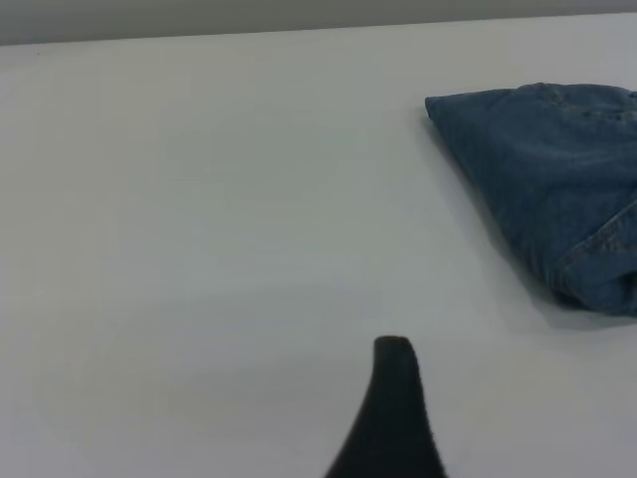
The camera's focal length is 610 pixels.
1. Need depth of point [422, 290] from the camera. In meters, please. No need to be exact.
About 0.51 m.
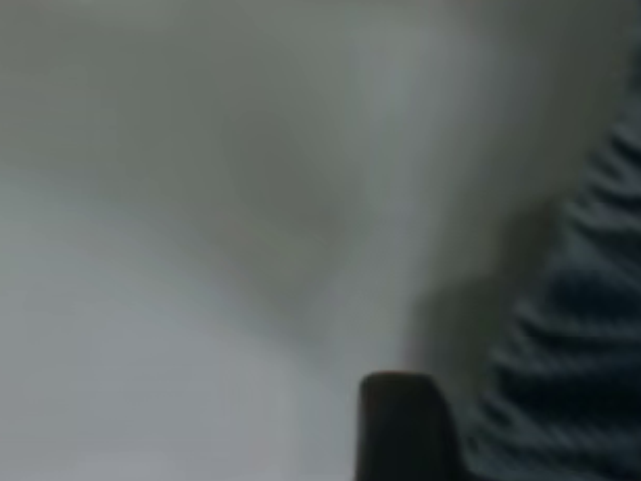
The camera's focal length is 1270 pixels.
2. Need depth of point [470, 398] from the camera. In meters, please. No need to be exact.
About 0.15 m.
